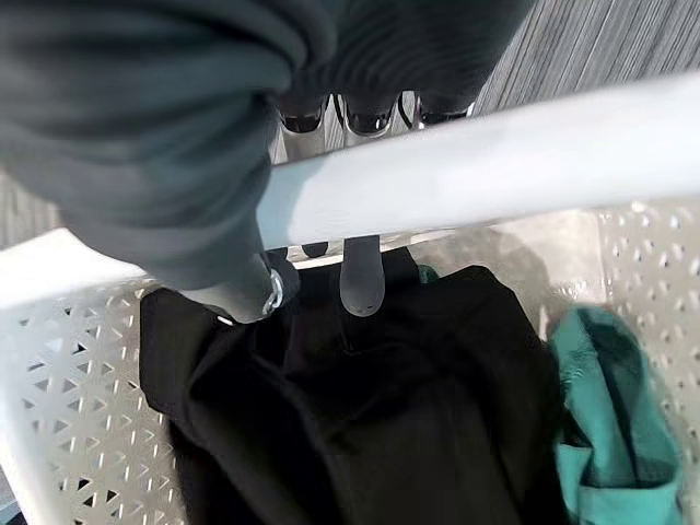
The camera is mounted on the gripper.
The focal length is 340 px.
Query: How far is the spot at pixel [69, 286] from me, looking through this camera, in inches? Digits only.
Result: 4.2
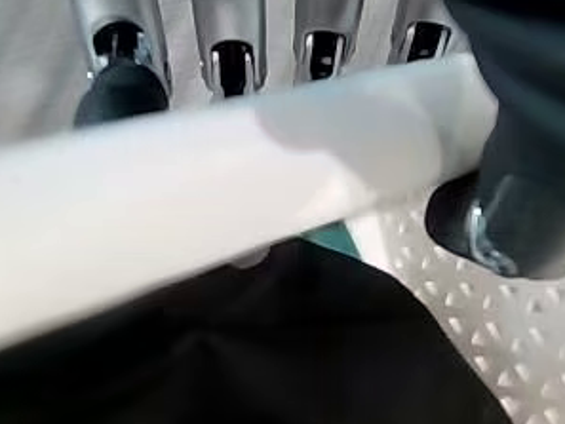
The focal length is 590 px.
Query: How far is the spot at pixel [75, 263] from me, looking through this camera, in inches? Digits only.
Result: 3.7
